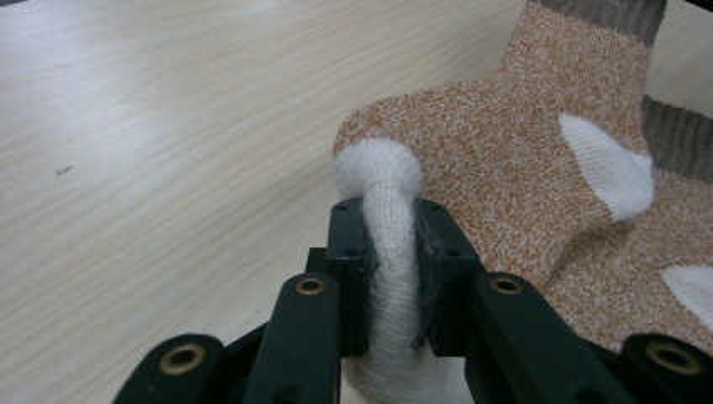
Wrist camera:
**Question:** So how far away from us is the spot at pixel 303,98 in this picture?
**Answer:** 268 mm

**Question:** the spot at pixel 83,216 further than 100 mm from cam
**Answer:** yes

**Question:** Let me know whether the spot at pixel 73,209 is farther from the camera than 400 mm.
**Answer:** no

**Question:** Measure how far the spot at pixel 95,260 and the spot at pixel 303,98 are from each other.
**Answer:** 164 mm

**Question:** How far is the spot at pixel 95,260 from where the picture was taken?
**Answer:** 180 mm

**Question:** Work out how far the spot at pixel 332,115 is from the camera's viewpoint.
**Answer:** 260 mm

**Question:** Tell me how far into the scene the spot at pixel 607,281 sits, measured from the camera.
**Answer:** 181 mm

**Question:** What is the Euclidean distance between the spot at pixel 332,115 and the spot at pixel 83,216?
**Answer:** 160 mm

